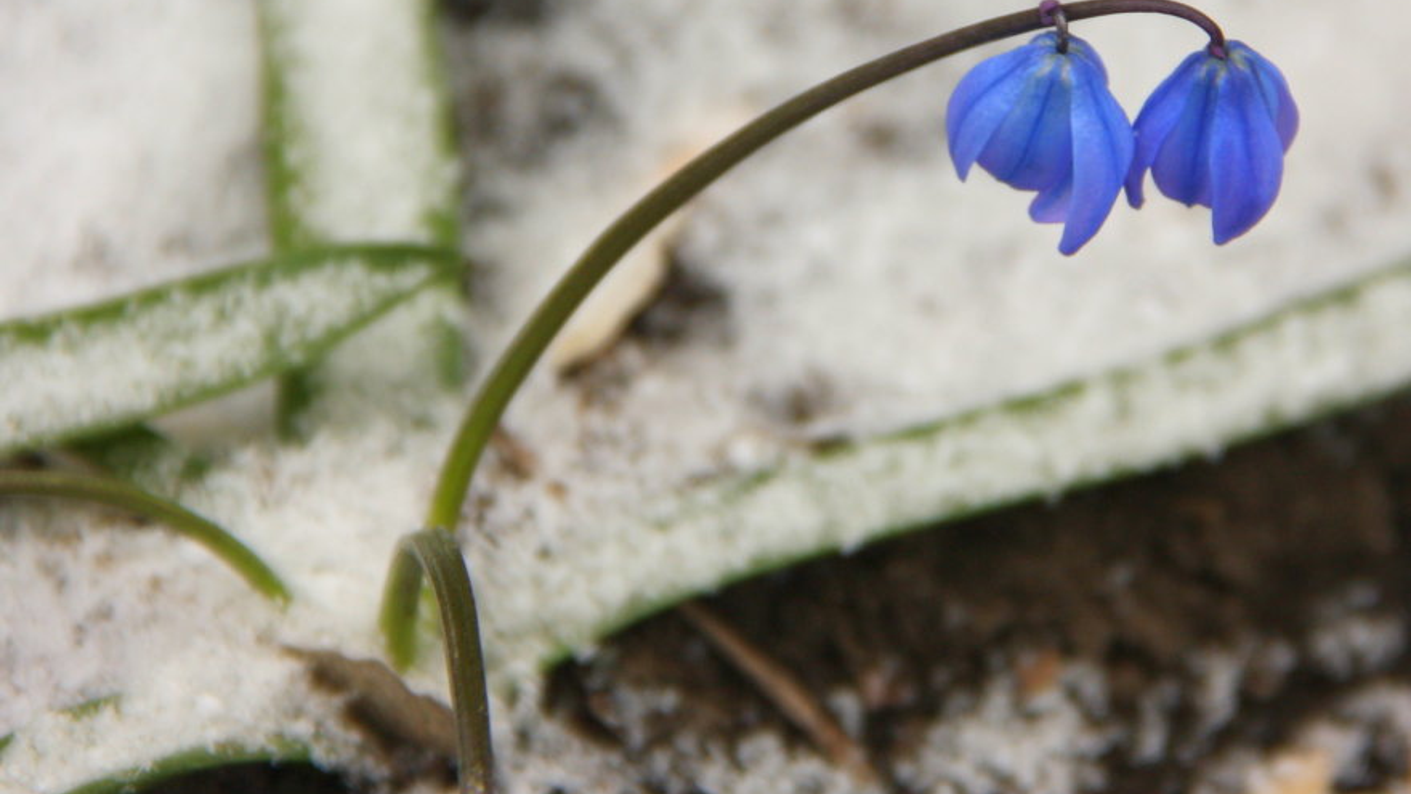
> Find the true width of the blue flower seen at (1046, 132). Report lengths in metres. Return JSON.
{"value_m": 0.015}
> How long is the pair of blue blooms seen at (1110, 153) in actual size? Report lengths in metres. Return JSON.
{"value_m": 0.027}
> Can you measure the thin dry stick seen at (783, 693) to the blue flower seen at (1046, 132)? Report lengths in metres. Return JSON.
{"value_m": 0.081}
